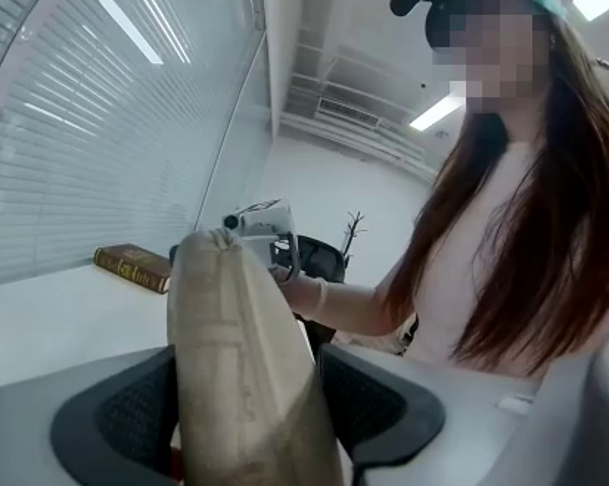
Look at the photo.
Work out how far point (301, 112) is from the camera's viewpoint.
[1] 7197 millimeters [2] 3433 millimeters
2
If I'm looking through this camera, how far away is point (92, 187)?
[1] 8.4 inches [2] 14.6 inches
2
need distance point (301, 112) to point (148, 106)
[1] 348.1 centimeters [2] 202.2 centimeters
1
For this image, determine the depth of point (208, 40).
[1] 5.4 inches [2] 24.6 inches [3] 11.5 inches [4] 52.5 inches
2
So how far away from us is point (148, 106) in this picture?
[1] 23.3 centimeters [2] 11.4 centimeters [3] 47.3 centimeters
3
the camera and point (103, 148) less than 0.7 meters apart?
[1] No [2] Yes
2
